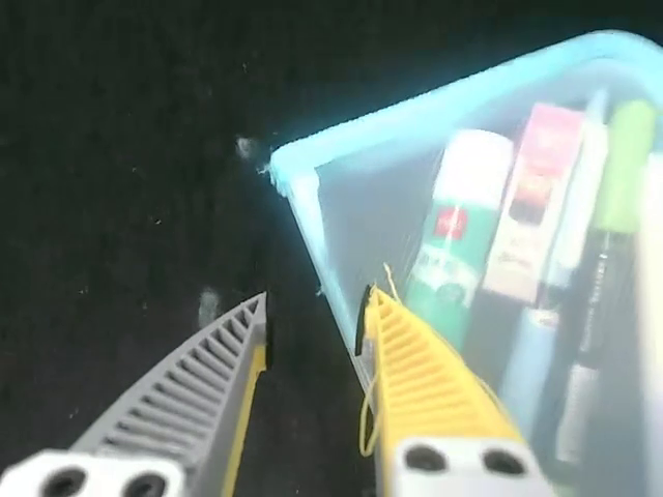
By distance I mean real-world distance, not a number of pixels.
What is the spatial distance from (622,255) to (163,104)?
0.173 meters

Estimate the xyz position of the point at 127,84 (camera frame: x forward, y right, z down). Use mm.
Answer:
(176, -71, -59)

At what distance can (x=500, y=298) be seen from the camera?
0.164 m

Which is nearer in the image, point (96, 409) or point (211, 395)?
point (211, 395)

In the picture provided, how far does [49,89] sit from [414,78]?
13.6 centimetres

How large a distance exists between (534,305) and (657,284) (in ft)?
0.139

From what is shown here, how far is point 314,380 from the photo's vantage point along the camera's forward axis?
161 mm

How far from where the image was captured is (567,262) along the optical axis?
0.547 feet

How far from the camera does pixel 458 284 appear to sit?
0.163 m

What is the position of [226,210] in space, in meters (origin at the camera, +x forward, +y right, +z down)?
(0.169, -0.034, -0.011)

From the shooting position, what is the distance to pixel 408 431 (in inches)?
3.31

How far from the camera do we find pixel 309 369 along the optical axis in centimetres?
16.2

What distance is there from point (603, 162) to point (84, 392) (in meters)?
0.201

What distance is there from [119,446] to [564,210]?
0.157 meters

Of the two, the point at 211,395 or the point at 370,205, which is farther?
the point at 370,205

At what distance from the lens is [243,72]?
17.2 cm

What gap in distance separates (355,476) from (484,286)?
0.254ft

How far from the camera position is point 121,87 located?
17.6cm

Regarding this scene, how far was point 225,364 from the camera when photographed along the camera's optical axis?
0.102m

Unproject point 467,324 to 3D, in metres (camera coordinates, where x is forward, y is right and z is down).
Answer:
(0.161, 0.050, 0.028)
